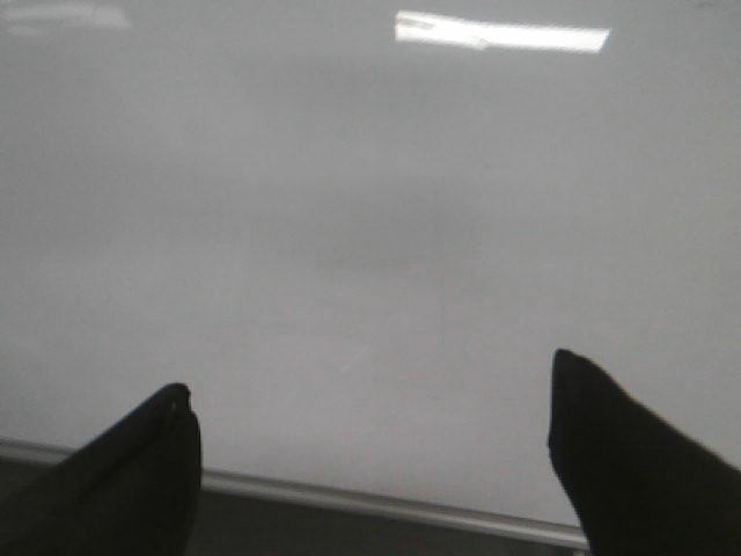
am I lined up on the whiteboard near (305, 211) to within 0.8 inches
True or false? false
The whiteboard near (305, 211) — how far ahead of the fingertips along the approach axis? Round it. 9 inches
